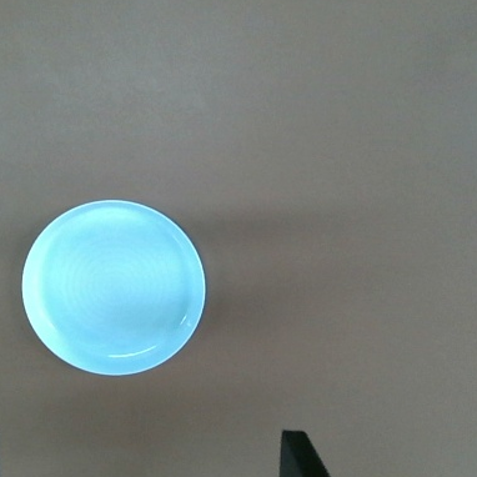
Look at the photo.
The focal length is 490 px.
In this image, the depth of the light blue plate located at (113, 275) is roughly 50.2 centimetres.
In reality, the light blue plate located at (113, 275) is 18.3 centimetres wide.
